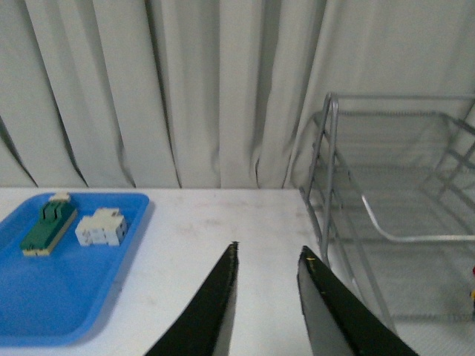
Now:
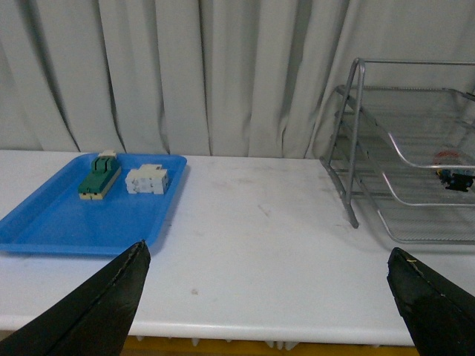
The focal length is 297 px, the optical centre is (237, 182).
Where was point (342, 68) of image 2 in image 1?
[318, 95]
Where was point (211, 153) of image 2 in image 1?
[180, 186]
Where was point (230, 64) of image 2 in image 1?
[191, 93]
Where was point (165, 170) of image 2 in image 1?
[121, 217]
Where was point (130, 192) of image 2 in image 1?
[81, 244]
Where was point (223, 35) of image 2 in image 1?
[179, 63]
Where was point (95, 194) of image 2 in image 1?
[40, 250]
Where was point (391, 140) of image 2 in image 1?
[365, 207]
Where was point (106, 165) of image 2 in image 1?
[56, 212]
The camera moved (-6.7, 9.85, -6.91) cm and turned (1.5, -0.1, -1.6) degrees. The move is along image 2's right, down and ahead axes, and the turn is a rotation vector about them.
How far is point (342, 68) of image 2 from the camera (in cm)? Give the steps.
Same point in image 1: (318, 95)
Lens distortion: small
With the camera's turn undone = (318, 95) rotated by (-1.5, 0.1, 1.6) degrees = (320, 106)
Disparity in y = 106 - 68 = 38 px
Pixels from centre = 106 - 182 = -76 px
Depth = (focal length * move down - pixels from centre * move ahead) / disparity = (297 * 9.85 - (-76) * (-6.91)) / 38 = (2925.45 - 525.16) / 38 = 2400.29 / 38 = 63.2 cm
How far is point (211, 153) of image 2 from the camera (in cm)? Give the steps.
Same point in image 1: (180, 186)
Lens distortion: small
With the camera's turn undone = (180, 186) rotated by (-1.5, 0.1, 1.6) degrees = (180, 192)
Disparity in y = 192 - 153 = 39 px
Pixels from centre = 192 - 182 = 10 px
Depth = (focal length * move down - pixels from centre * move ahead) / disparity = (297 * 9.85 - 10 * (-6.91)) / 39 = (2925.45 - (-69.1)) / 39 = 2994.55 / 39 = 76.8 cm
